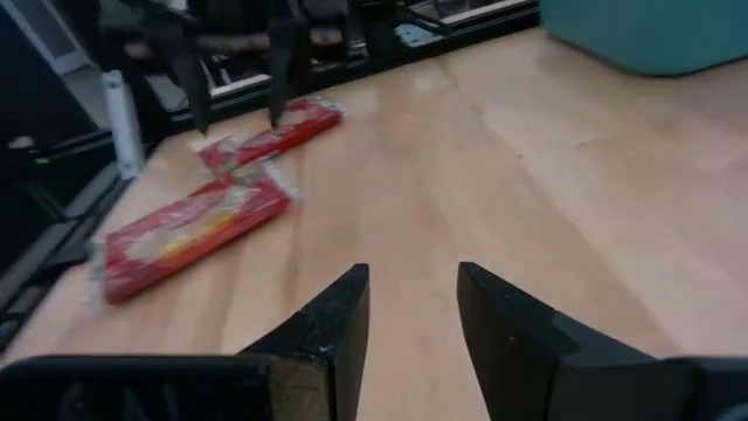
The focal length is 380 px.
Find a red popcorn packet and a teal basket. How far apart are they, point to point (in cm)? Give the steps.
Red popcorn packet: pixel (144, 252), depth: about 31.7 cm
Teal basket: pixel (663, 36), depth: about 31.7 cm
Difference in the image plane: about 47.6 cm
Depth difference = 31.7 - 31.7 = 0.0 cm
Straight-line distance = sqrt(difference in the image plane^2 + depth difference^2) = sqrt(47.6^2 + 0.0^2) = 47.6 cm
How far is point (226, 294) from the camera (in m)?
0.272
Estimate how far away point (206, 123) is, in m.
0.270
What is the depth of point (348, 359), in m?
0.071
